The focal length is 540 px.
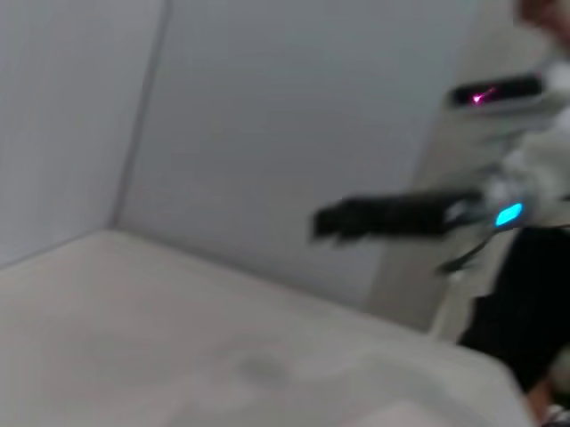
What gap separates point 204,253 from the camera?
87.2cm

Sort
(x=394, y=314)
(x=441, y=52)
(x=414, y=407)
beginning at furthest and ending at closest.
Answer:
(x=394, y=314) > (x=441, y=52) > (x=414, y=407)

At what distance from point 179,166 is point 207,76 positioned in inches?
5.78

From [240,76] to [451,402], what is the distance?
1.761 ft

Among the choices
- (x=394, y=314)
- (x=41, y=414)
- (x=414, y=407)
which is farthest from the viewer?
(x=394, y=314)

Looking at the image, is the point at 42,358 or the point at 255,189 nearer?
the point at 42,358

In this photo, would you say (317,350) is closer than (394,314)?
Yes

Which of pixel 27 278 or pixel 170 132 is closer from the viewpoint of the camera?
pixel 27 278

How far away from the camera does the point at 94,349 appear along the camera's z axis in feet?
1.722

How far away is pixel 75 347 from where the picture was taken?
0.519 meters

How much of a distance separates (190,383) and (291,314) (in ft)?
0.860

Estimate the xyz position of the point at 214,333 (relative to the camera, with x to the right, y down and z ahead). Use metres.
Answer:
(-0.075, 0.135, 0.626)

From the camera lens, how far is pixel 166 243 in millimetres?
878

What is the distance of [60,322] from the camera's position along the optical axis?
0.559 metres

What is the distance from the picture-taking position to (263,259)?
0.865 metres

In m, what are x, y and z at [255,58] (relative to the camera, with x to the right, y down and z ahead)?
(-0.036, -0.238, 0.819)

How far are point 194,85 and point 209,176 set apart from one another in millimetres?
141

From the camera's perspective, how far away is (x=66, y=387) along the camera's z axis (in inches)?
18.07

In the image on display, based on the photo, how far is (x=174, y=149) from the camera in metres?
0.860

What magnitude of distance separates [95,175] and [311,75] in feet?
1.127

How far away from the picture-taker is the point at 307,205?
2.772 feet

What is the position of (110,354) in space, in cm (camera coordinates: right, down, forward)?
(-16.1, 13.3, 52.3)

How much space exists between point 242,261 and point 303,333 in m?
0.201
